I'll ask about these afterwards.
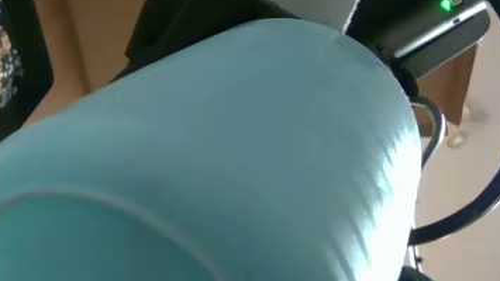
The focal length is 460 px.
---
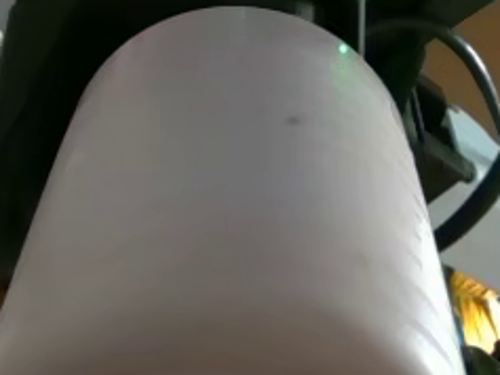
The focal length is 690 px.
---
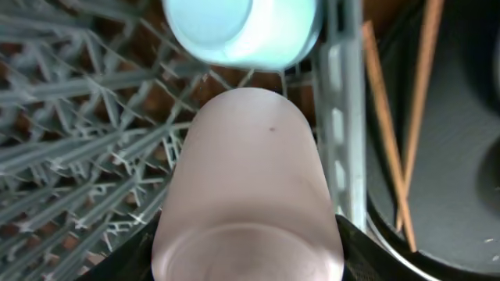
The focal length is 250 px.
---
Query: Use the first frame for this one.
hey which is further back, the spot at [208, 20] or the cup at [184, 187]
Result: The spot at [208, 20].
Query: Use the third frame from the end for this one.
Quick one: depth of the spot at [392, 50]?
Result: About 23.0 cm.
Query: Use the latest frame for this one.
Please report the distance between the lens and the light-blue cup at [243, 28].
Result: About 11.3 cm.
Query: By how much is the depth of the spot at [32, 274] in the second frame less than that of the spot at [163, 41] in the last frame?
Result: 14.0 cm.
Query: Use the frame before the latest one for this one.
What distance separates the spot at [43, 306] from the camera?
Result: About 8.3 cm.
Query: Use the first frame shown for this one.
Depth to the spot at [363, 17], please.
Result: About 22.5 cm.
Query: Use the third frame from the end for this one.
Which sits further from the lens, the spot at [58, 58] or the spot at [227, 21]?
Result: The spot at [58, 58].
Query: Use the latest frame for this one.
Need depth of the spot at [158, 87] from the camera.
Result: About 24.4 cm.
